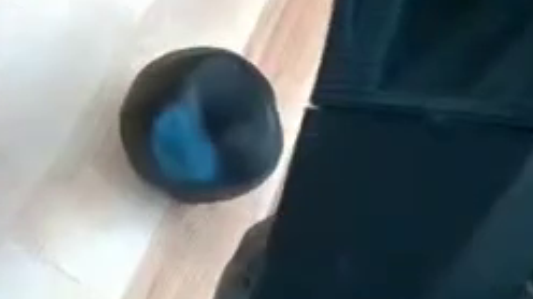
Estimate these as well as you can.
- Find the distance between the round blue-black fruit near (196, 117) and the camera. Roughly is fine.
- Roughly 23 centimeters from the viewpoint.
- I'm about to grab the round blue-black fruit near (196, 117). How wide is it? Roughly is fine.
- About 5 centimeters, judging by the image.
